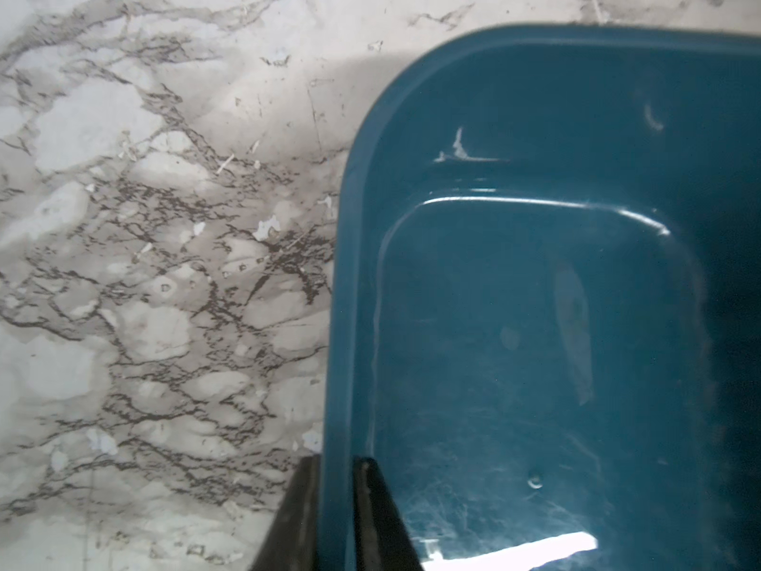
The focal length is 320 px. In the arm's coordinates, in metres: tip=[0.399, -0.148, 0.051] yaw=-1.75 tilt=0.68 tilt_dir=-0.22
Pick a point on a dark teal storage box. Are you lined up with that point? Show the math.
Dark teal storage box: at (557, 379)
Going straight down, the gripper lands at: (335, 472)
Gap right in the picture ≈ 0.088 m
Gap up in the picture ≈ 0.023 m
Picture right, in the arm's axes = (cos(yaw), sin(yaw)) = (cos(-1.75), sin(-1.75)) = (-0.178, -0.984)
Picture up, in the arm's axes = (-sin(yaw), cos(yaw)) = (0.984, -0.178)
Move = gap right * picture right + gap up * picture up = 0.088 * (-0.178, -0.984) + 0.023 * (0.984, -0.178) = (0.007, -0.091) m
New position = tip + move = (0.399, -0.148) + (0.007, -0.091) = (0.406, -0.239) m
Distance to move = sqrt(0.007^2 + (-0.091)^2) = 0.091 m
Lined up (within 0.02 m)? 0.091 >= 0.02, so no
